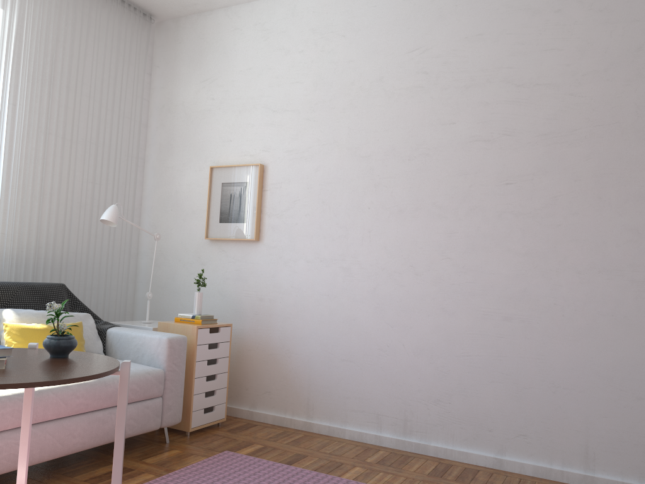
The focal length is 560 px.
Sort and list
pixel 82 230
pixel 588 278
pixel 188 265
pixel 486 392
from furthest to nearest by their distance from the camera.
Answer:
1. pixel 188 265
2. pixel 82 230
3. pixel 486 392
4. pixel 588 278

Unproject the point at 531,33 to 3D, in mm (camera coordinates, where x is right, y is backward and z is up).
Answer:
(1157, -3086, 1208)

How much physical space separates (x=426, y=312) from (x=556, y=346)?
71 centimetres

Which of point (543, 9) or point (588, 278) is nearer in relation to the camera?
point (588, 278)

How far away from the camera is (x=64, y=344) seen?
1644mm

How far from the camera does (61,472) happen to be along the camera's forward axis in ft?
8.42

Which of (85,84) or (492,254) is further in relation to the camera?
(85,84)

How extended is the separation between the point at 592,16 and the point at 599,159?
2.52 feet

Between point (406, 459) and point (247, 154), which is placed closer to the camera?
point (406, 459)

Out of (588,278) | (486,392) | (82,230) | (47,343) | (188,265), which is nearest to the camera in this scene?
(47,343)

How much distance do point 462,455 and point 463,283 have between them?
3.11 ft

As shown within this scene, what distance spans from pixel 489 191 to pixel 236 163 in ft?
5.80

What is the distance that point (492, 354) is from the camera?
10.0 feet

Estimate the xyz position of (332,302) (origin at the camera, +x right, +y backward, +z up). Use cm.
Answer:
(6, -352, -32)

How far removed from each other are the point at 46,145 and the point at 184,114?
41.5 inches

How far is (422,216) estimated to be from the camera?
3.30 meters

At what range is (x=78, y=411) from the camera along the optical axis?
8.24 ft

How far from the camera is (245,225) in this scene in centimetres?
382

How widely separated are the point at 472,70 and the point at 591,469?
223cm

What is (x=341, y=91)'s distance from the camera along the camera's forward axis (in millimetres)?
3603

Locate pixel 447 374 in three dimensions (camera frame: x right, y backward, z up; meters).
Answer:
(0.71, -3.16, -0.69)

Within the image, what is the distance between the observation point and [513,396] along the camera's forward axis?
299 cm

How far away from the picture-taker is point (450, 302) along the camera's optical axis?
3.18m
